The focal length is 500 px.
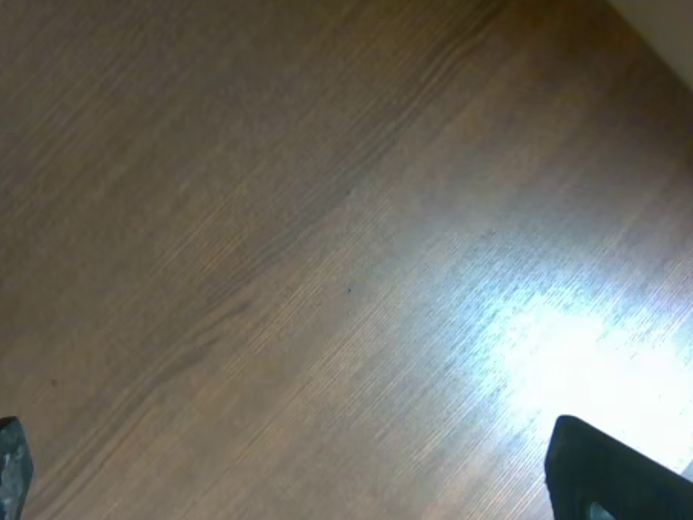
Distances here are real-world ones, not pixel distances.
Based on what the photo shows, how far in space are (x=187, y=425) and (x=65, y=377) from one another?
97 millimetres

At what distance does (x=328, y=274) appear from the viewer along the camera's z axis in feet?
1.253

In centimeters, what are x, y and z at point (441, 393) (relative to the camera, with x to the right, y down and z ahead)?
(7.4, 10.7, 40.5)

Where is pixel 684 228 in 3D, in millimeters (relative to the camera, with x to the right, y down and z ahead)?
(281, -26, 445)

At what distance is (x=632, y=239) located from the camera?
0.435m

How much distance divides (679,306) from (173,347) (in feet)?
1.371

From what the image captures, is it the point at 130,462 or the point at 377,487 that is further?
the point at 377,487

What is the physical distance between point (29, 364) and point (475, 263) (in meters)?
0.346

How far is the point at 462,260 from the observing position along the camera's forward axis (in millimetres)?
404

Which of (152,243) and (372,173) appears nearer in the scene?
(152,243)

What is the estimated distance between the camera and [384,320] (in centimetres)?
39.3

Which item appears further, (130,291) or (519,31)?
(519,31)

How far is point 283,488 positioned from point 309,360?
0.103m

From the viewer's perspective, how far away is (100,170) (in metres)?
0.343

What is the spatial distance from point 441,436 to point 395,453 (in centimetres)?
4.0

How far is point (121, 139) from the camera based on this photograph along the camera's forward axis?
34.5 cm

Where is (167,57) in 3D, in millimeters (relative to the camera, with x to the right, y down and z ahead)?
(-131, -148, 350)

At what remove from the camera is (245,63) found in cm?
36.3

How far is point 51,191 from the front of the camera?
336mm

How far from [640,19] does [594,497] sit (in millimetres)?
455

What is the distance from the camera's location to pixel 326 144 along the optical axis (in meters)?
0.378
